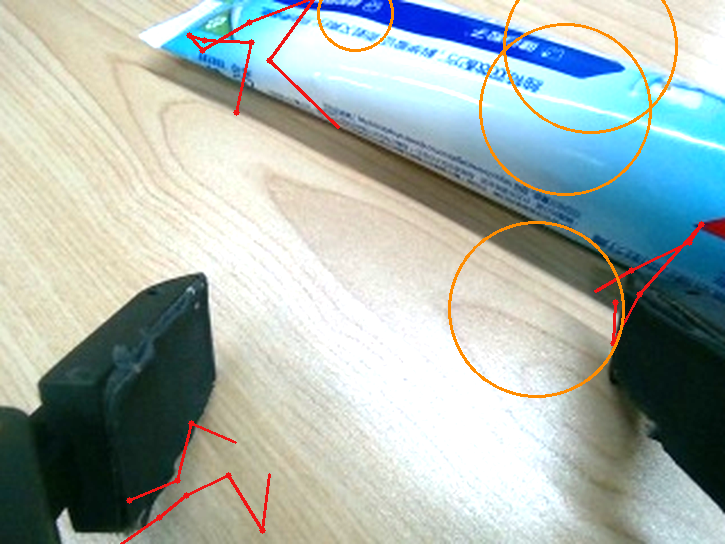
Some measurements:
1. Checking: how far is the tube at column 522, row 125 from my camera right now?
The tube at column 522, row 125 sits about 10.0 cm away.
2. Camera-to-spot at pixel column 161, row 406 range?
That's 7.1 cm.
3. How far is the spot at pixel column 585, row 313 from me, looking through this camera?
That's 10.9 cm.
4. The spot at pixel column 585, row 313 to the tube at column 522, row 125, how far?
It comes to 4.4 cm.
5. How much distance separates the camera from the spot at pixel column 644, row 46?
15.2 cm from the camera.
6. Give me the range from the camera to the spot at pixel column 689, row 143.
Roughly 8.9 cm.
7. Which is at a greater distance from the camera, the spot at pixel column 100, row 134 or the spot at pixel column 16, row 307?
The more distant is the spot at pixel column 100, row 134.
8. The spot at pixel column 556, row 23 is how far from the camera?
I'd estimate 15.9 cm.
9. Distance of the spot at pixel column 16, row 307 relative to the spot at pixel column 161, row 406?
It's about 6.6 cm.
